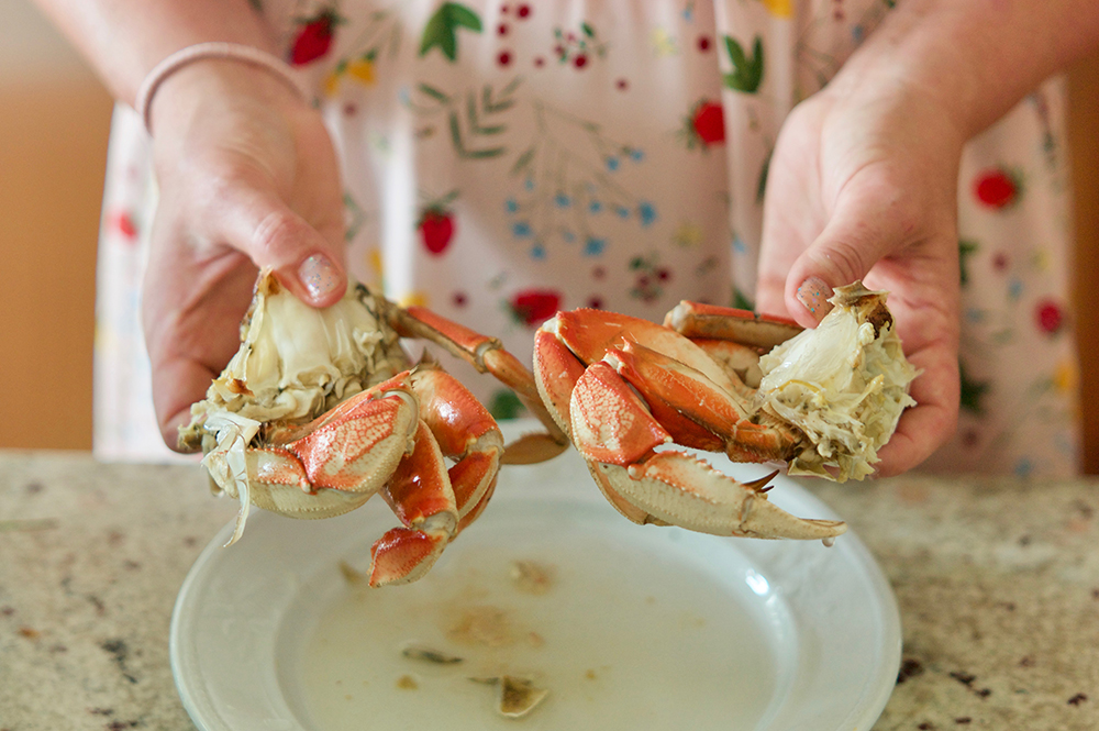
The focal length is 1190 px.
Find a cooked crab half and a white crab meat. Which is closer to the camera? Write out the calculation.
Cooked crab half: pixel (361, 420), depth ≈ 41.8 cm
White crab meat: pixel (840, 386), depth ≈ 46.3 cm
Comparison: 41.8 < 46.3
Closer: cooked crab half
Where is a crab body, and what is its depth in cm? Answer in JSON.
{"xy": [722, 405], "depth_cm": 44.2}
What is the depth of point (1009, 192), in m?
0.646
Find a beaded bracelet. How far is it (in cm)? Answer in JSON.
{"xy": [209, 53], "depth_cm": 59.0}
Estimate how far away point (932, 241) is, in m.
0.527
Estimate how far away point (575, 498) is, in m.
0.566
